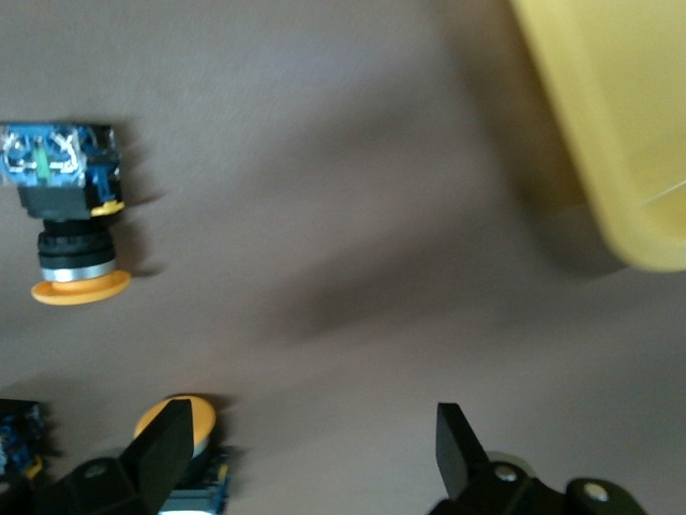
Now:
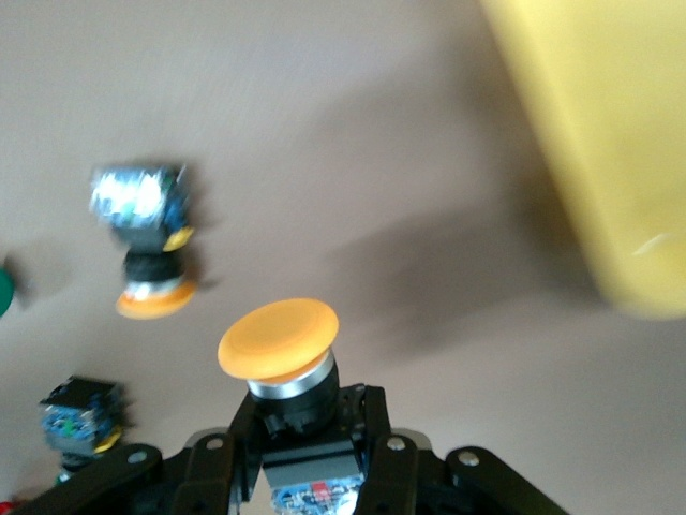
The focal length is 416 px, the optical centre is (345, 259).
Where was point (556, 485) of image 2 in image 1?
hidden
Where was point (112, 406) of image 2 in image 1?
[32, 430]
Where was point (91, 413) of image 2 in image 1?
[1, 441]
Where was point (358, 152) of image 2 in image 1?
[320, 111]
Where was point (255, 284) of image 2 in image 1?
[205, 271]
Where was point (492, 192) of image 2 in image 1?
[470, 154]
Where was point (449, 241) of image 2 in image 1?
[425, 212]
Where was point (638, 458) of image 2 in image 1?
[630, 448]
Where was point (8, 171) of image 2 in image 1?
out of view
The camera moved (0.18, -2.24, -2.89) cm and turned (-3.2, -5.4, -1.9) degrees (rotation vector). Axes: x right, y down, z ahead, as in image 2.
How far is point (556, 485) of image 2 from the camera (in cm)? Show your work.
Match in image 1: hidden, so can't triangulate
Depth by eye ≈ 28.2 cm
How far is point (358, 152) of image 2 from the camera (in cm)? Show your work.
Match in image 1: (320, 111)
Lens distortion: small
Corrected for the turn = (320, 111) rotated by (3.2, 5.4, 1.9) degrees = (365, 84)
Parallax in y = 84 − 152 = -68 px
Pixels from centre = 84 − 259 = -175 px
Depth = (focal length × move down − pixels from centre × move ahead) ÷ parallax = (416 × (-2.24) − (-175) × (-2.89)) ÷ (-68) = (-931.84 − 505.75) ÷ (-68) = -1437.59 ÷ (-68) = 21.1 cm
